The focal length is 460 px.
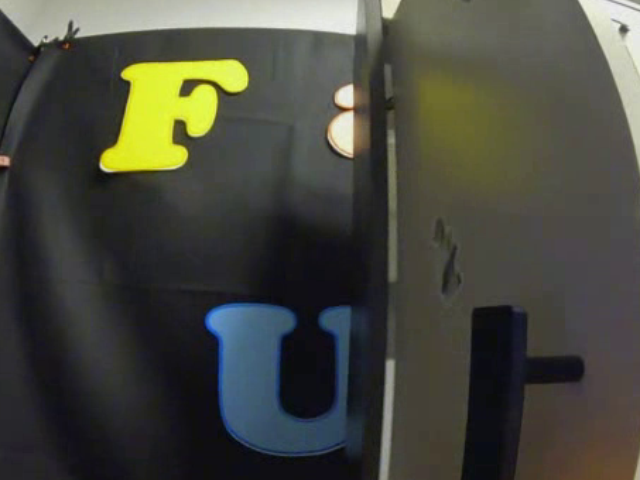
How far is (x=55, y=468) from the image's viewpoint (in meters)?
0.612

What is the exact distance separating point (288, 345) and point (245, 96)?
588mm

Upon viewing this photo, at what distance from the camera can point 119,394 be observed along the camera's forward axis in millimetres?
689

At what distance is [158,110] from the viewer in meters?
0.874

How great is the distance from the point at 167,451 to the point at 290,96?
2.730 ft

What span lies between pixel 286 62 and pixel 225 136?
10.33 inches

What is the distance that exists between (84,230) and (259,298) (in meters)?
0.363

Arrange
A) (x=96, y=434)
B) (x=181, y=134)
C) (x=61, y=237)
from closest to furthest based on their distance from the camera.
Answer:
(x=96, y=434) < (x=61, y=237) < (x=181, y=134)

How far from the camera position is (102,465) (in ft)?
2.100

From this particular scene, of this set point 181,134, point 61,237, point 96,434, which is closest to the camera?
point 96,434

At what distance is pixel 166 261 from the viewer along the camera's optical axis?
0.781 m

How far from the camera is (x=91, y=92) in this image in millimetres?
862

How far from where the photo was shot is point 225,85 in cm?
91.9

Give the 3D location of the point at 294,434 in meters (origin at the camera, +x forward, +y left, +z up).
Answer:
(0.717, 0.045, -0.381)

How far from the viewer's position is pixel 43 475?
59.9 centimetres

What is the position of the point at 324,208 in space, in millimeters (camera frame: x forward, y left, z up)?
(860, -8, 70)

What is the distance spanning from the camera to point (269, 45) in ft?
3.184

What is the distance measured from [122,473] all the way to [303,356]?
41.5cm

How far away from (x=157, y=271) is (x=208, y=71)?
51.9 cm

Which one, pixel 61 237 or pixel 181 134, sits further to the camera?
pixel 181 134

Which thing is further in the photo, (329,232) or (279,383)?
(329,232)

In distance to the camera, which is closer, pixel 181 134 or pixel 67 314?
pixel 67 314

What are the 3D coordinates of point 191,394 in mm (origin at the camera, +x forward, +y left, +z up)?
(714, 225, -297)
